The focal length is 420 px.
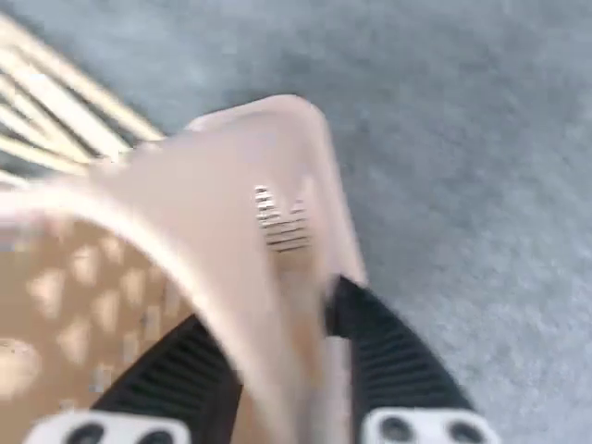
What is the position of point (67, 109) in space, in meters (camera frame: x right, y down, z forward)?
(-0.105, -0.050, 0.185)

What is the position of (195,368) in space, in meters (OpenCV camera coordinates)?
(-0.024, 0.032, 0.092)

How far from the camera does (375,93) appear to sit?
0.649 ft

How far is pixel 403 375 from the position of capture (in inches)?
3.59

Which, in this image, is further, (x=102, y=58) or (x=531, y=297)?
(x=531, y=297)

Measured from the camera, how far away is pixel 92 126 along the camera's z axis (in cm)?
18.8

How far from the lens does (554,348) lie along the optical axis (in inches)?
9.86

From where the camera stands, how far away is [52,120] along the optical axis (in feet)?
0.61

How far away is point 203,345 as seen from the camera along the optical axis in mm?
98

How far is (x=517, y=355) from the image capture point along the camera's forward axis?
25.0 centimetres

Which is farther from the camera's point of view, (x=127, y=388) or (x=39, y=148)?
(x=39, y=148)

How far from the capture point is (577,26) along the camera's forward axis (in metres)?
0.20

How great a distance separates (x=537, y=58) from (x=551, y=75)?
0.037 feet

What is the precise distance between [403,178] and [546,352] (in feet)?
0.47

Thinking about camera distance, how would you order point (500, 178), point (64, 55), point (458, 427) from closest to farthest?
point (458, 427), point (64, 55), point (500, 178)

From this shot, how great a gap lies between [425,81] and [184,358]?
16.6 centimetres

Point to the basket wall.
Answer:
[222,194]

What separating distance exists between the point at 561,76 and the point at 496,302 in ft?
0.40
